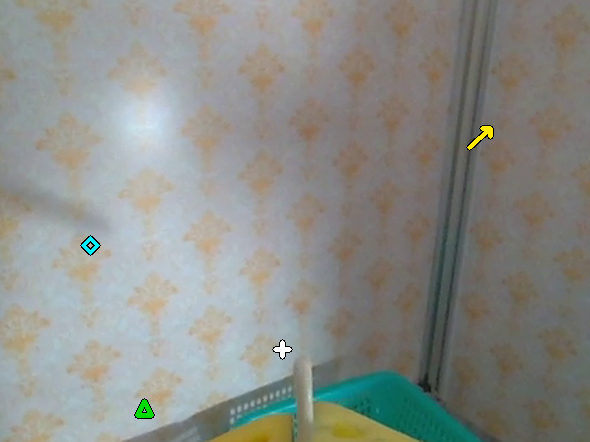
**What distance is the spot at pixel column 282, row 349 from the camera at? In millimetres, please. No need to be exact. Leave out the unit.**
774

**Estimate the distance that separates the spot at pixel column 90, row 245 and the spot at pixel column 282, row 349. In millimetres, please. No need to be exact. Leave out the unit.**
320

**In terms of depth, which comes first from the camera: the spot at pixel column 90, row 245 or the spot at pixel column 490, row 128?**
spot at pixel column 90, row 245

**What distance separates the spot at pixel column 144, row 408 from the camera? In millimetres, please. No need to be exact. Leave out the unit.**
665

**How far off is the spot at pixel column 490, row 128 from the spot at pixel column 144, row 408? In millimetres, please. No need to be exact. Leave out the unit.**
612

